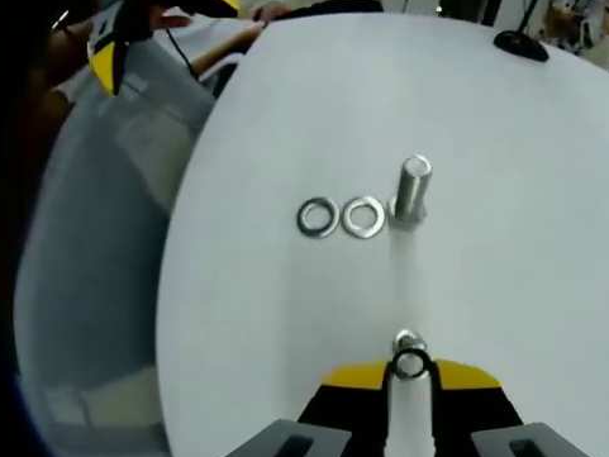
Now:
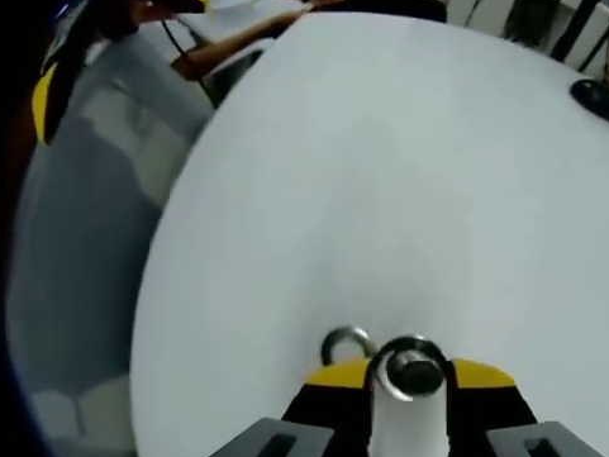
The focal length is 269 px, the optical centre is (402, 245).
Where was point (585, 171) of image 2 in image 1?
[516, 91]
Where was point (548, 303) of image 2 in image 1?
[508, 169]
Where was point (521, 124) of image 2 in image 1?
[458, 69]
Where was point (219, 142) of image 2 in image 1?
[232, 115]
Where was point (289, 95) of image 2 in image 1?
[281, 76]
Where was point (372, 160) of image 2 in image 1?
[357, 102]
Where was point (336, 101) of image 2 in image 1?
[320, 74]
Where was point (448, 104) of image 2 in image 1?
[402, 64]
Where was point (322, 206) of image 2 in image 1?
[328, 133]
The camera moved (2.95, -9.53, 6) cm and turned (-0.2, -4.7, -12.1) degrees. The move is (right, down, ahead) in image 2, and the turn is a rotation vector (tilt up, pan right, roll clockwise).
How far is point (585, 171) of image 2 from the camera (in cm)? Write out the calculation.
Match in image 1: (516, 91)
Lens distortion: too large to triangulate
Estimated depth ≈ 22.8 cm
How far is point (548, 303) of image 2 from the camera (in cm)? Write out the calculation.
Match in image 1: (508, 169)
Lens distortion: too large to triangulate
Estimated depth ≈ 17.9 cm
